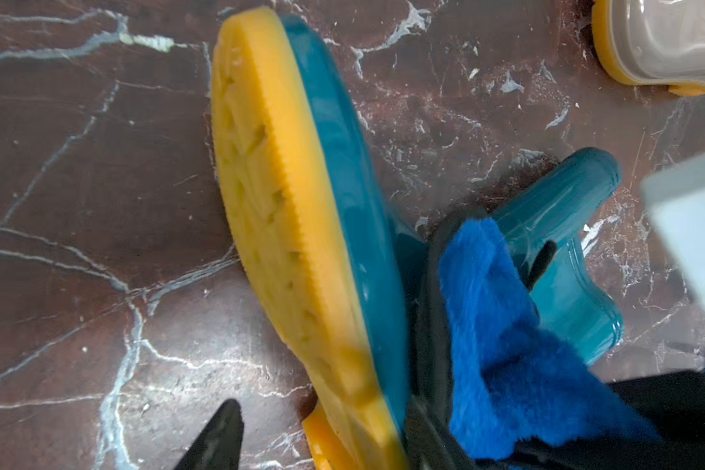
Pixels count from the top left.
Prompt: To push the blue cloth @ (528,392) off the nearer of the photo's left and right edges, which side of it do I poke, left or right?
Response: Left.

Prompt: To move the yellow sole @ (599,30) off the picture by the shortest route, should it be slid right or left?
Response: Right.

